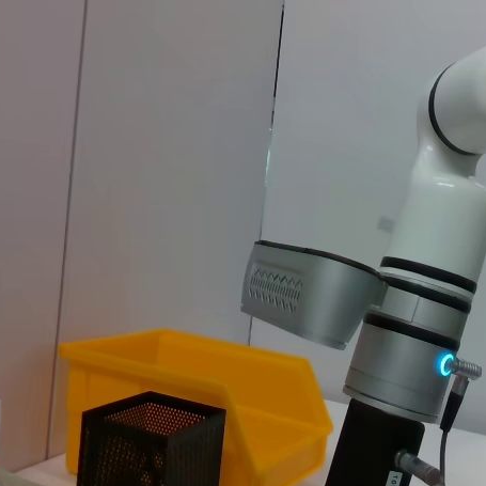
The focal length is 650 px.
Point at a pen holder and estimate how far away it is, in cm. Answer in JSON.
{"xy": [149, 454], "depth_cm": 42.1}
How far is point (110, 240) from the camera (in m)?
0.667
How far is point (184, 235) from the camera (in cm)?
79.1
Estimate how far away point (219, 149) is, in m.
0.841
